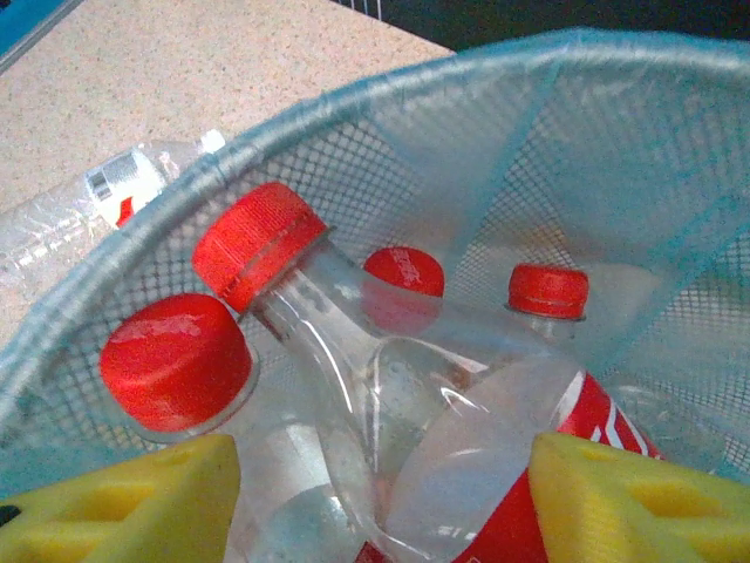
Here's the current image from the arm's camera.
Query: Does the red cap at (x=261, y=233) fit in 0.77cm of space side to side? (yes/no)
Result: No.
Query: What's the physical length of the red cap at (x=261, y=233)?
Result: 2.9cm.
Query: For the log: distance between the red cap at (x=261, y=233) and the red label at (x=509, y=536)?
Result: 8.1cm.
